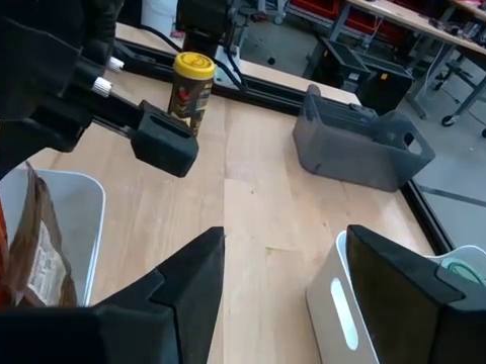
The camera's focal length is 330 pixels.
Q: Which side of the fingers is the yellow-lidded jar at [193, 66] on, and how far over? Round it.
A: Roughly 8 centimetres to the left for the yellow-lidded jar at [193, 66].
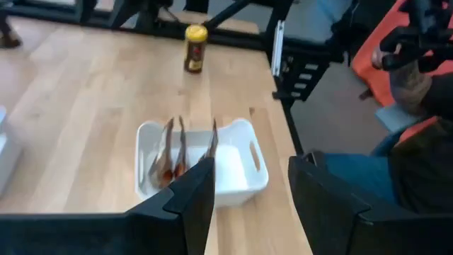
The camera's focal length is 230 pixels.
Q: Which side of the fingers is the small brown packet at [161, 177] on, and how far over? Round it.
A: Roughly 11 centimetres to the left for the small brown packet at [161, 177].
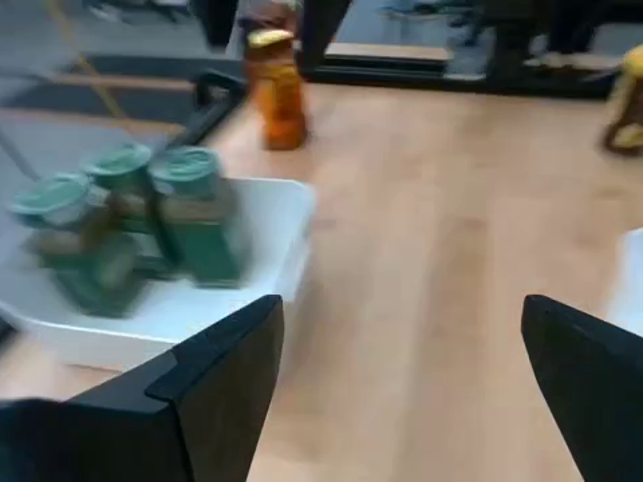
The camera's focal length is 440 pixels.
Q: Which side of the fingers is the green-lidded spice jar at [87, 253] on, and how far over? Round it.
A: Roughly 20 centimetres to the left for the green-lidded spice jar at [87, 253].
